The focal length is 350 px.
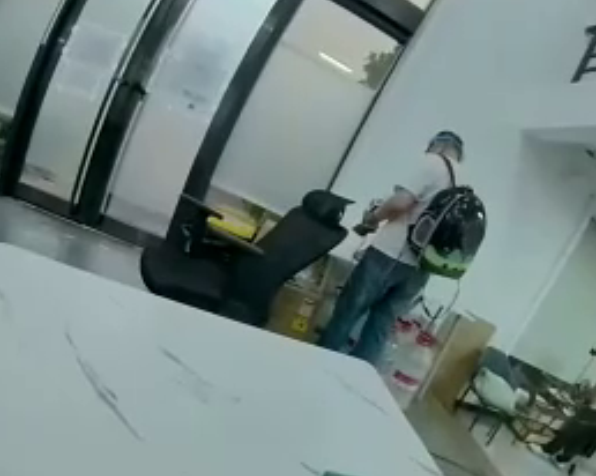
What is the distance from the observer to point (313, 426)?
391 mm

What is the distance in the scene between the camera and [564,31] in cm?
250.2

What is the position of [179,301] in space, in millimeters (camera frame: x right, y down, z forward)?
(-474, 236, 1372)

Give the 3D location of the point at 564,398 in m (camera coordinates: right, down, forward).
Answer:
(3.172, 1.801, 3.068)

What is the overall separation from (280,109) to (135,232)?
4.961 feet

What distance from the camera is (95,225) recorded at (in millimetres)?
2844

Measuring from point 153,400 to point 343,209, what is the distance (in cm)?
154.8

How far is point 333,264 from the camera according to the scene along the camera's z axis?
2270 millimetres

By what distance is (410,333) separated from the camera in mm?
2158

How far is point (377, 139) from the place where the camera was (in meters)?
2.701

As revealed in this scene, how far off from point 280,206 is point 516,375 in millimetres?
2988

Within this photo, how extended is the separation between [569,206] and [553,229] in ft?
0.957

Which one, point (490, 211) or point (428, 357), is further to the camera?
point (490, 211)

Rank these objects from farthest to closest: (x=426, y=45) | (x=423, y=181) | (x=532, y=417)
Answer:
(x=532, y=417), (x=426, y=45), (x=423, y=181)

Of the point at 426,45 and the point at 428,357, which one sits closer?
the point at 428,357

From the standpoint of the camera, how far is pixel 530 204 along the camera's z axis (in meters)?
2.774

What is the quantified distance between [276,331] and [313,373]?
5.095ft

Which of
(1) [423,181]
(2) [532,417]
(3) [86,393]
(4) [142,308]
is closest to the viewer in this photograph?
(3) [86,393]

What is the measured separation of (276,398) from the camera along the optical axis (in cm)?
42.2

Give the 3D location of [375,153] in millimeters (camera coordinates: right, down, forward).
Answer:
(579, -667, 2713)

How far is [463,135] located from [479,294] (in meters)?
1.422

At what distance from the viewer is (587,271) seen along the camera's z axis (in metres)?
2.986

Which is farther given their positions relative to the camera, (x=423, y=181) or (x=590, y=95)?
(x=590, y=95)
